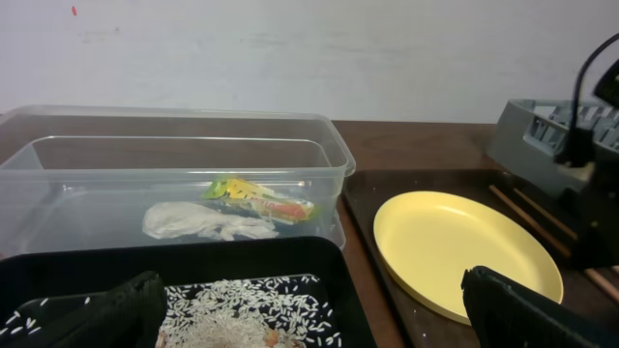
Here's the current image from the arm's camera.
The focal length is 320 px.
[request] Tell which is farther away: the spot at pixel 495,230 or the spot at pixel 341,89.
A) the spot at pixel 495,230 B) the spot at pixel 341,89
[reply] B)
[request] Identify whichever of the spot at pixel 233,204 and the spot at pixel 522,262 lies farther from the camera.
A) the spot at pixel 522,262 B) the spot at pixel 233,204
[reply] A)
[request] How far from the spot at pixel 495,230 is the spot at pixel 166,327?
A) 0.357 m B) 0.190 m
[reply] A)
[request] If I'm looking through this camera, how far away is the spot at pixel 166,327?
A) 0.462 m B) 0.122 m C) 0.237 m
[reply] C)
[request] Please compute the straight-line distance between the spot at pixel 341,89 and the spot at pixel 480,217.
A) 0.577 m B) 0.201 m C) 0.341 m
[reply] C)
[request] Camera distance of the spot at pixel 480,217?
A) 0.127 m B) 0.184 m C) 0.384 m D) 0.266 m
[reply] C)
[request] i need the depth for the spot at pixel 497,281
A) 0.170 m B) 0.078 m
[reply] B)
